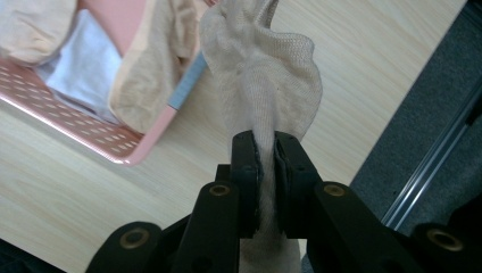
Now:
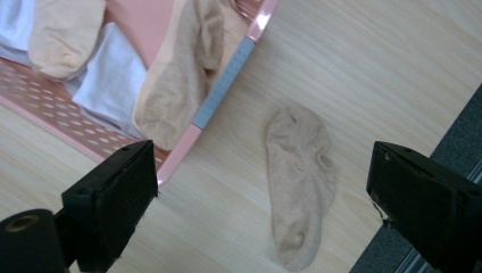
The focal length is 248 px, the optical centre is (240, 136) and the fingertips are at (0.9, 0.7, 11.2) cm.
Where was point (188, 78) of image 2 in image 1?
[163, 65]
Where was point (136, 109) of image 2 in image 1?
[112, 95]
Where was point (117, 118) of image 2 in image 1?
[93, 103]
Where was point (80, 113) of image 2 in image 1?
[53, 97]
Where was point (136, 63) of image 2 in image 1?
[111, 50]
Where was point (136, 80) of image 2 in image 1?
[111, 67]
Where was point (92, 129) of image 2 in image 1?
[67, 112]
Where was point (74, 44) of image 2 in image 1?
[46, 30]
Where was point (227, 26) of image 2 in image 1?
[199, 18]
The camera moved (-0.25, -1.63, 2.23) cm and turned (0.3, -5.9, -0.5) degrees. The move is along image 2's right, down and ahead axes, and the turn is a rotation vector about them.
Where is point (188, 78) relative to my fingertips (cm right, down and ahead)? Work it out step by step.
In image 1: (163, 65)
Lens distortion: small, but the point shifts too little to triangulate reliably
Depth ≈ 23.2 cm
Right of the camera = (x - centre x) * depth / focal length = (188 - 240) * 23.2 / 248 = -4.9 cm
Down from the camera = (y - centre y) * depth / focal length = (78 - 136) * 23.2 / 248 = -5.4 cm
From the fingertips = (right, down, depth) - fingertips = (-4.9, -5.4, 23.2) - (0.9, 0.7, 11.2) = (-5.8, -6.1, 12.0) cm
Would the fingertips close on that exact spot? no
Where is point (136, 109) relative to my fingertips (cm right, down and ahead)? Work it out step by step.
In image 1: (112, 95)
Lens distortion: small
Corrected for the turn = (112, 95) rotated by (-0.3, 5.9, 0.5) degrees = (143, 97)
Parallax in y = 97 - 109 = -12 px
Pixels from centre = 97 - 136 = -39 px
Depth = (focal length * move down - pixels from centre * move ahead) / parallax = (248 * (-1.63) - (-39) * 2.23) / (-12) = (-404.24 - (-86.97)) / (-12) = -317.27 / (-12) = 26.4 cm
Right of the camera = (x - centre x) * depth / focal length = (136 - 240) * 26.4 / 248 = -11.1 cm
Down from the camera = (y - centre y) * depth / focal length = (109 - 136) * 26.4 / 248 = -2.9 cm
From the fingertips = (right, down, depth) - fingertips = (-11.1, -2.9, 26.4) - (0.9, 0.7, 11.2) = (-12.0, -3.6, 15.2) cm
Would the fingertips close on that exact spot? no
